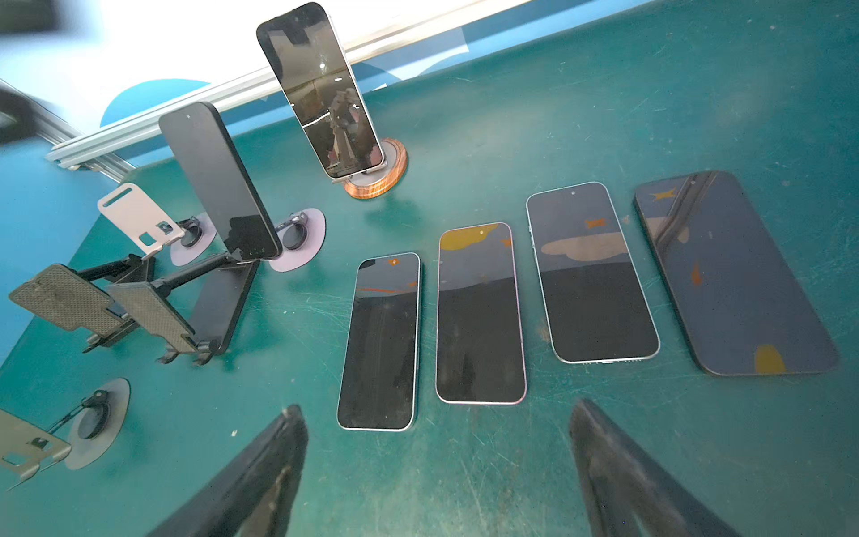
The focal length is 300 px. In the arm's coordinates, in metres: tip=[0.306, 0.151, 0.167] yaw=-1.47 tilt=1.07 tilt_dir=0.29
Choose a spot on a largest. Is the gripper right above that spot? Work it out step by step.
Largest: at (734, 274)
Spot straight below the gripper: (495, 436)
Gap right in the image ≈ 0.181 m
Gap up in the image ≈ 0.090 m
Image right, in the arm's axes = (cos(yaw), sin(yaw)) = (cos(-1.47), sin(-1.47)) = (0.101, -0.995)
Image up, in the arm's axes = (-sin(yaw), cos(yaw)) = (0.995, 0.101)
Move = gap right · image right + gap up · image up = 0.181 · (0.101, -0.995) + 0.090 · (0.995, 0.101) = (0.108, -0.171) m
New position = tip + move = (0.306, 0.151) + (0.108, -0.171) = (0.414, -0.020) m
Length of the move = √(0.108² + (-0.171)²) = 0.202 m
Lined up (within 0.02 m)? 0.202 ≥ 0.02, so no
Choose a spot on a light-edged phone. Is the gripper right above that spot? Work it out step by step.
Light-edged phone: at (325, 93)
Spot straight below the gripper: (495, 436)
Gap right in the image ≈ -0.117 m
Gap up in the image ≈ 0.269 m
Image right, in the arm's axes = (cos(yaw), sin(yaw)) = (cos(-1.47), sin(-1.47)) = (0.101, -0.995)
Image up, in the arm's axes = (-sin(yaw), cos(yaw)) = (0.995, 0.101)
Move = gap right · image right + gap up · image up = -0.117 · (0.101, -0.995) + 0.269 · (0.995, 0.101) = (0.256, 0.144) m
New position = tip + move = (0.306, 0.151) + (0.256, 0.144) = (0.562, 0.295) m
Length of the move = √(0.256² + 0.144²) = 0.294 m
Lined up (within 0.02 m)? 0.294 ≥ 0.02, so no
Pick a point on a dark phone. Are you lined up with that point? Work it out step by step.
Dark phone: at (218, 186)
Spot straight below the gripper: (495, 436)
Gap right in the image ≈ -0.233 m
Gap up in the image ≈ 0.199 m
Image right, in the arm's axes = (cos(yaw), sin(yaw)) = (cos(-1.47), sin(-1.47)) = (0.101, -0.995)
Image up, in the arm's axes = (-sin(yaw), cos(yaw)) = (0.995, 0.101)
Move = gap right · image right + gap up · image up = -0.233 · (0.101, -0.995) + 0.199 · (0.995, 0.101) = (0.174, 0.252) m
New position = tip + move = (0.306, 0.151) + (0.174, 0.252) = (0.480, 0.403) m
Length of the move = √(0.174² + 0.252²) = 0.306 m
Lined up (within 0.02 m)? 0.306 ≥ 0.02, so no
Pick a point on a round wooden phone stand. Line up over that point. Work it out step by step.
Round wooden phone stand: at (378, 179)
Spot straight below the gripper: (495, 436)
Gap right in the image ≈ -0.110 m
Gap up in the image ≈ 0.256 m
Image right, in the arm's axes = (cos(yaw), sin(yaw)) = (cos(-1.47), sin(-1.47)) = (0.101, -0.995)
Image up, in the arm's axes = (-sin(yaw), cos(yaw)) = (0.995, 0.101)
Move = gap right · image right + gap up · image up = -0.110 · (0.101, -0.995) + 0.256 · (0.995, 0.101) = (0.244, 0.135) m
New position = tip + move = (0.306, 0.151) + (0.244, 0.135) = (0.550, 0.286) m
Length of the move = √(0.244² + 0.135²) = 0.279 m
Already lined up (within 0.02 m)? 0.279 ≥ 0.02, so no
